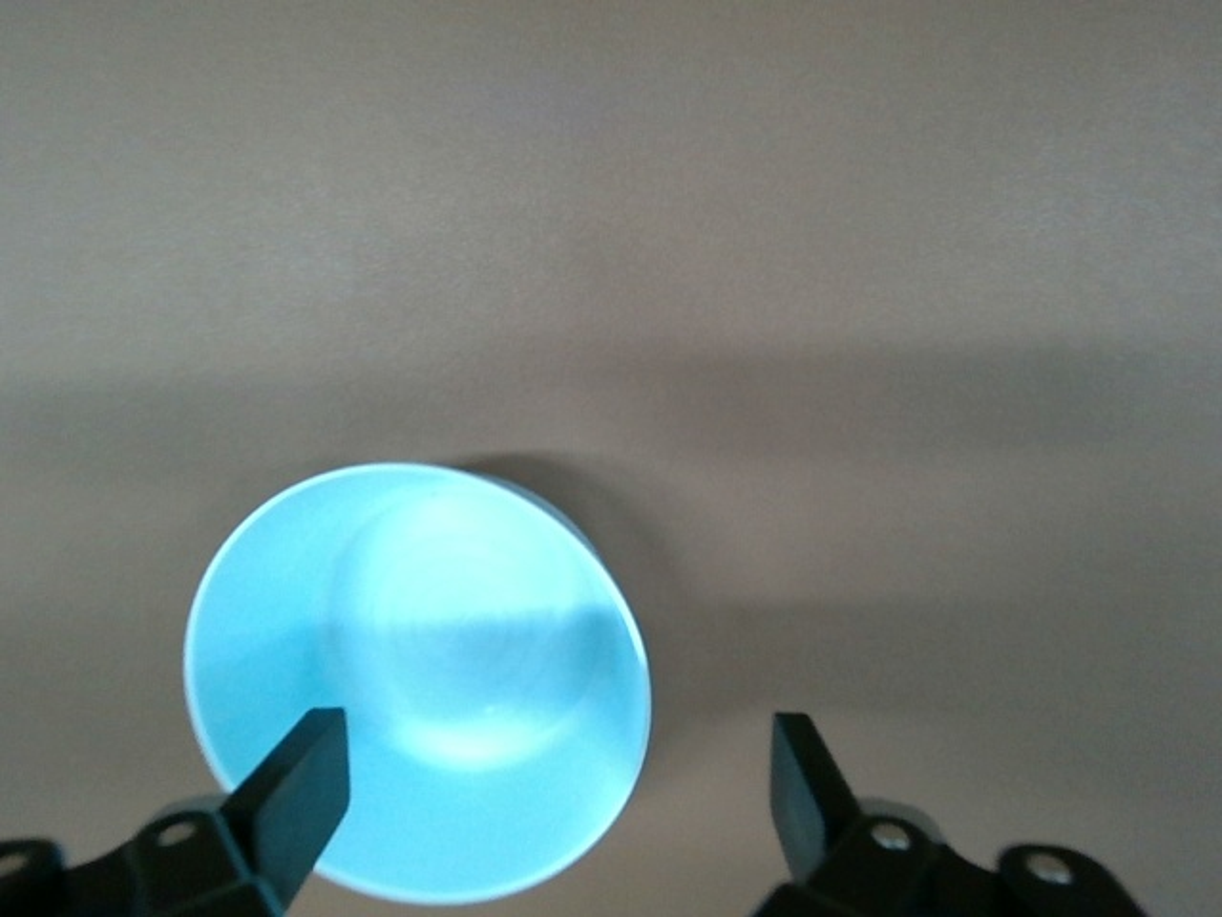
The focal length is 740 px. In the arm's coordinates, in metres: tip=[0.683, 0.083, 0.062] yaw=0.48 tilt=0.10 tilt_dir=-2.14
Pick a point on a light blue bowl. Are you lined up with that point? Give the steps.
Light blue bowl: at (426, 600)
Where the gripper would land: (592, 637)
Offset right in the image ≈ -0.049 m
Offset up in the image ≈ 0.010 m
Image right, in the arm's axes = (cos(yaw), sin(yaw)) = (cos(0.48), sin(0.48)) = (0.887, 0.462)
Image up, in the arm's axes = (-sin(yaw), cos(yaw)) = (-0.462, 0.887)
Move = offset right · image right + offset up · image up = -0.049 · (0.887, 0.462) + 0.010 · (-0.462, 0.887) = (-0.048, -0.014) m
New position = tip + move = (0.683, 0.083) + (-0.048, -0.014) = (0.635, 0.069) m
Distance to move = √((-0.048)² + (-0.014)²) = 0.050 m
Lined up (within 0.02 m)? 0.050 ≥ 0.02, so no
